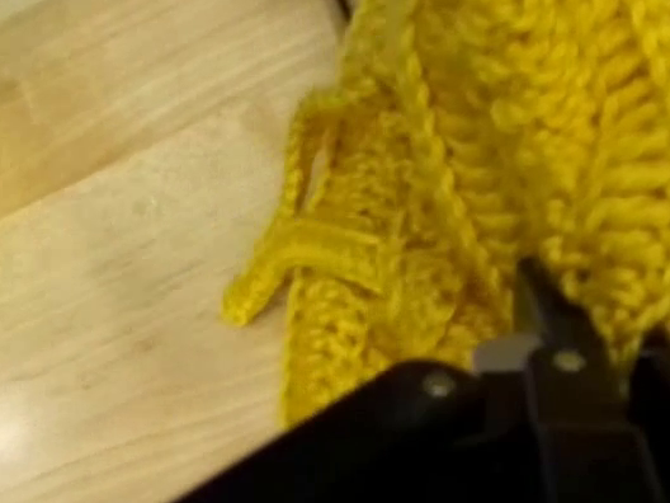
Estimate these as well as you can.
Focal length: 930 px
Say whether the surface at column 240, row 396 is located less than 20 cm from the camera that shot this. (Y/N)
N
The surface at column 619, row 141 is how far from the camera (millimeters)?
154
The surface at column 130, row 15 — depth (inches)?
13.5
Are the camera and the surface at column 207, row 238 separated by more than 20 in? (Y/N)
N
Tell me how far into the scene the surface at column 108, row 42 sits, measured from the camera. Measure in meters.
0.343
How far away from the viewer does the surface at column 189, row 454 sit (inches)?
11.4
